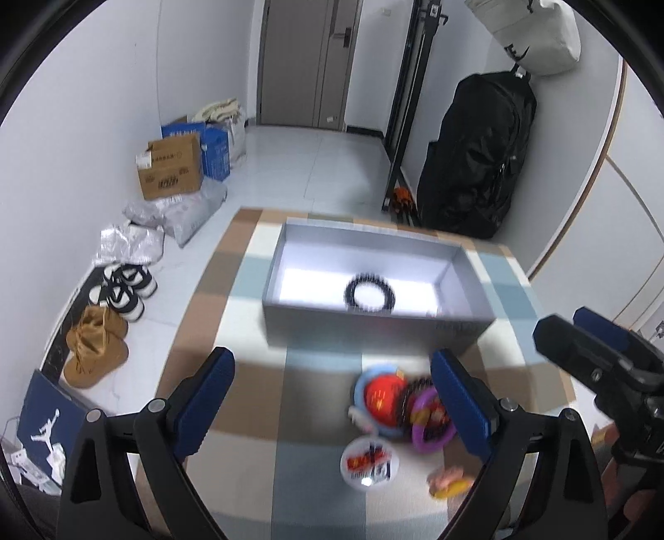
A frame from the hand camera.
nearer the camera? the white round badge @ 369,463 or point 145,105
The white round badge @ 369,463
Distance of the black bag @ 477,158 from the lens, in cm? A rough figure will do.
Roughly 40 centimeters
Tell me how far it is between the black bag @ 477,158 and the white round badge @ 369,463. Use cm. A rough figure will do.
Roughly 52 centimeters
